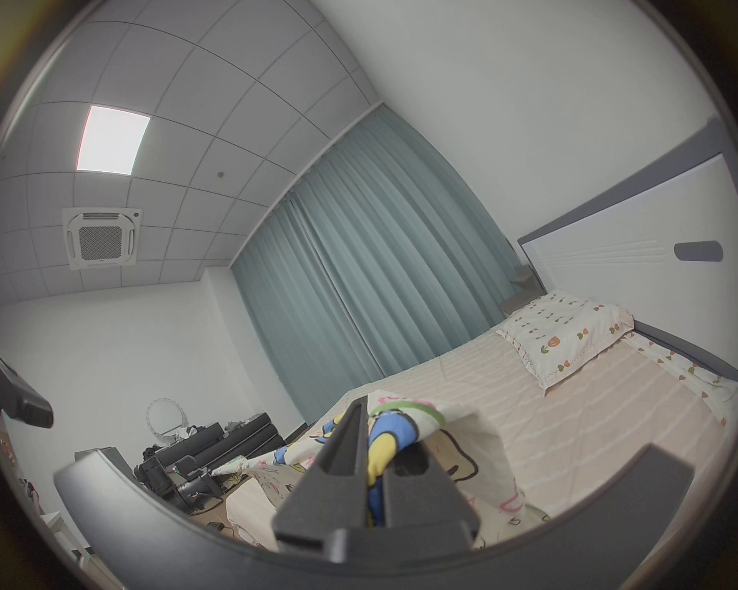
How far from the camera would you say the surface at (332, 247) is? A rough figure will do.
2.1 meters.
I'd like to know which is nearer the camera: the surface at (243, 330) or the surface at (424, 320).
The surface at (424, 320).
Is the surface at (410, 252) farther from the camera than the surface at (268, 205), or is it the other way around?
The surface at (268, 205).
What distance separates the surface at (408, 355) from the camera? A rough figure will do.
1.9 meters.
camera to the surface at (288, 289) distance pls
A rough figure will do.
2.5 meters.
